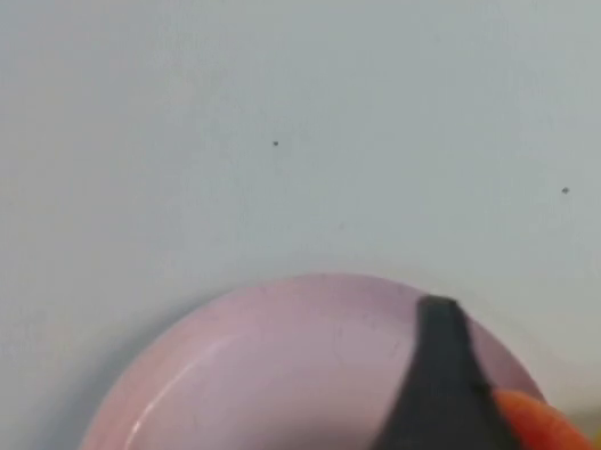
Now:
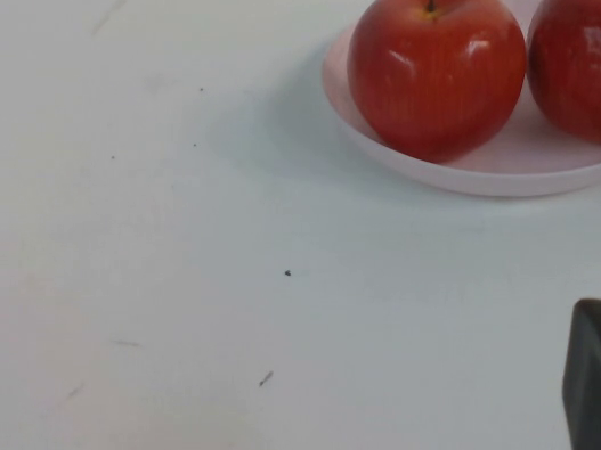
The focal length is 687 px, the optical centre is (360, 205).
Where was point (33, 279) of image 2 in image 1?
out of view
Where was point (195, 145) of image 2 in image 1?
out of view
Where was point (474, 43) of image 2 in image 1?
out of view
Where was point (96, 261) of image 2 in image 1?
out of view
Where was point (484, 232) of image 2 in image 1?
out of view
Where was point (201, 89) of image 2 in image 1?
out of view
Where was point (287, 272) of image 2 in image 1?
out of view
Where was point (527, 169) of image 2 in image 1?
out of view
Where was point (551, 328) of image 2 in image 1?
out of view
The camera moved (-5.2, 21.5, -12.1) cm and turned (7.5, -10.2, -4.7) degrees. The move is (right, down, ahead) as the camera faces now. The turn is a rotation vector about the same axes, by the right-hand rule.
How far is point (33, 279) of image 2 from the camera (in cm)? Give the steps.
In image 1: out of view, so can't triangulate
Depth by eye ≈ 29.5 cm
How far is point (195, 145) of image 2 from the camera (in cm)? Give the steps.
In image 1: out of view, so can't triangulate
Depth by eye ≈ 35.7 cm
